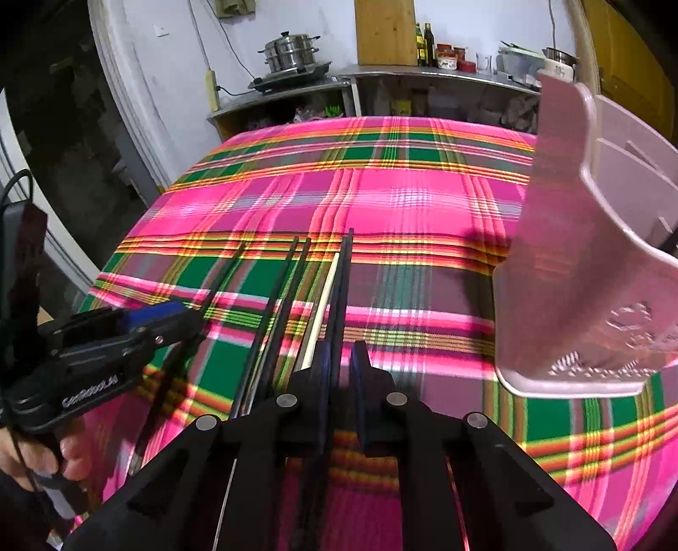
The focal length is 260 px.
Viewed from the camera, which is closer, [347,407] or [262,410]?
[262,410]

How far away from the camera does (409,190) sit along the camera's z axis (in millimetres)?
231

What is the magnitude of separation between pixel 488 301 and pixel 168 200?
1.431 feet

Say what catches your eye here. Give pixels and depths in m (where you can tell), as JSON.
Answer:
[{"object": "pink divided holder", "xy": [571, 254]}, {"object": "pale chopstick", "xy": [323, 296], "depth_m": 0.174}]

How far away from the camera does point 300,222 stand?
0.227 m

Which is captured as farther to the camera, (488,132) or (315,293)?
(488,132)

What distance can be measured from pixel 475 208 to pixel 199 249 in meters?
0.265

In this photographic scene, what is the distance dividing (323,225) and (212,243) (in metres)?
0.114

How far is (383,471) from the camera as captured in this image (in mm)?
102

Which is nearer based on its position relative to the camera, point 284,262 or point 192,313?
point 192,313

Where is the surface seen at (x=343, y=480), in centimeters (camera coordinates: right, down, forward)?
(0.3, 9.7, 10.3)

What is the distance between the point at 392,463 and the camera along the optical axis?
10.4cm

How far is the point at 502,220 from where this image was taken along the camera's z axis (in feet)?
0.621

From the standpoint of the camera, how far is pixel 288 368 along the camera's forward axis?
14.7 centimetres

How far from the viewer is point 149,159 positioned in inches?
36.34

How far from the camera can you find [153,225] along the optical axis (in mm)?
295

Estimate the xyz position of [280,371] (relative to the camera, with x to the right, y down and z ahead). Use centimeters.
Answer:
(-3.4, 5.1, 14.7)

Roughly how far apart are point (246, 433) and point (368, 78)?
1420mm
